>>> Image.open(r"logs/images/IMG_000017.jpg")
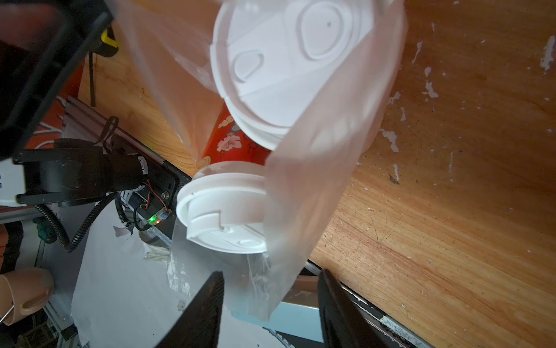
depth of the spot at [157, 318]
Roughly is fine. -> About 38cm from the camera.
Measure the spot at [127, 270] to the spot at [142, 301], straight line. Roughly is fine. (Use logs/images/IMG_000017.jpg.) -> They're about 7cm apart.
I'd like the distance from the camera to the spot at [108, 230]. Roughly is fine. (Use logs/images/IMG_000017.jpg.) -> About 43cm from the camera.
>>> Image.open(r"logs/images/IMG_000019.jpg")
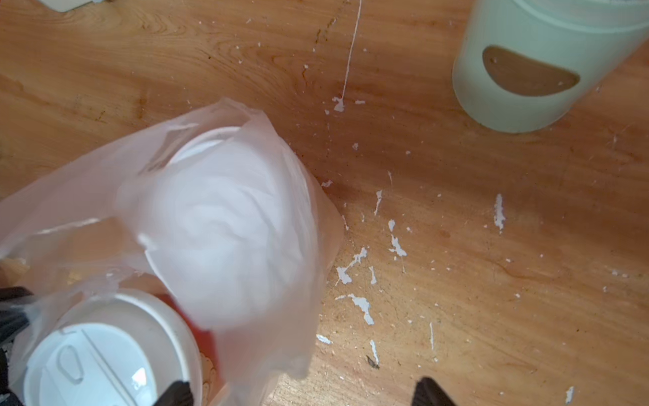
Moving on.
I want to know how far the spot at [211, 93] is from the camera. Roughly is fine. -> 38cm, roughly.
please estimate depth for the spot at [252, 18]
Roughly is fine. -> Around 39cm.
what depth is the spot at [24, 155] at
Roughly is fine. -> Somewhere near 43cm.
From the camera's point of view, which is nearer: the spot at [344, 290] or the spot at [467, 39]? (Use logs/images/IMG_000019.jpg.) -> That would be the spot at [467, 39].
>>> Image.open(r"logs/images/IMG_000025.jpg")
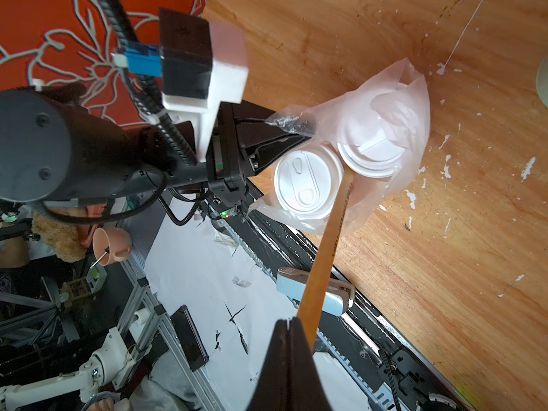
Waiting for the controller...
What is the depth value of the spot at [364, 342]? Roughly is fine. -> 42cm from the camera.
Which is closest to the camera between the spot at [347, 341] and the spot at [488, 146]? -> Going with the spot at [488, 146].
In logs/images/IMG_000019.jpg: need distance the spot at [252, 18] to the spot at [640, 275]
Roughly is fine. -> I'd say 43cm.
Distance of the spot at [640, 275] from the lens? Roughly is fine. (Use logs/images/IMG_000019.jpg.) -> Maybe 28cm.
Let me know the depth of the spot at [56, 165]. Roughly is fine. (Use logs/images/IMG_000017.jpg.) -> The depth is 24cm.
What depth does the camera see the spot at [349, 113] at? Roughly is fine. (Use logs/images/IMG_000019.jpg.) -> I'd estimate 34cm.
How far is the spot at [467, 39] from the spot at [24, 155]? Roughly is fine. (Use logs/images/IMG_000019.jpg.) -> Looks like 54cm.
